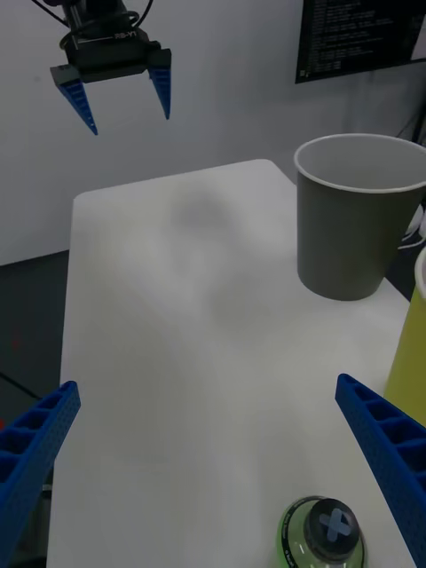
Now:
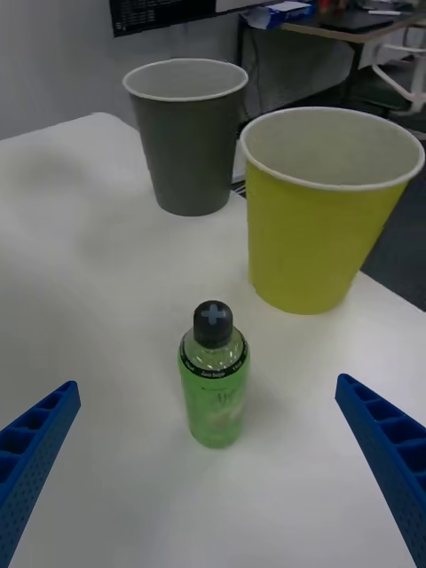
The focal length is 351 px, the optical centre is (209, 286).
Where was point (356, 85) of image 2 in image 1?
out of view
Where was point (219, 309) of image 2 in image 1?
[344, 520]
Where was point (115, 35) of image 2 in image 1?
[297, 81]
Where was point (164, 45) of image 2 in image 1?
[343, 90]
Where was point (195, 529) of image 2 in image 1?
out of view
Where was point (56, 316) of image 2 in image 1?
[171, 376]
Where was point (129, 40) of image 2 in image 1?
[308, 85]
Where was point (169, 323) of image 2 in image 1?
[278, 425]
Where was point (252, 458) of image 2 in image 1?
out of view
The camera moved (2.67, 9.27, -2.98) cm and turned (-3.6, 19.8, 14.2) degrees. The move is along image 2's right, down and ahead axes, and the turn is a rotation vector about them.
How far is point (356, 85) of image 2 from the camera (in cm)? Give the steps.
Same point in image 1: out of view, so can't triangulate
Depth by eye: about 204.7 cm
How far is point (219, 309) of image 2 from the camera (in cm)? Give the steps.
Same point in image 1: (344, 520)
Lens distortion: small
Corrected for the turn = (344, 520) rotated by (3.6, -19.8, -14.2) degrees = (259, 450)
Disparity in y = 450 - 309 = 141 px
Pixels from centre = 450 - 286 = 164 px
Depth = (focal length * move down - pixels from centre * move ahead) / disparity = (351 * 9.27 - 164 * (-2.98)) / 141 = (3253.77 - (-488.72)) / 141 = 3742.49 / 141 = 26.5 cm
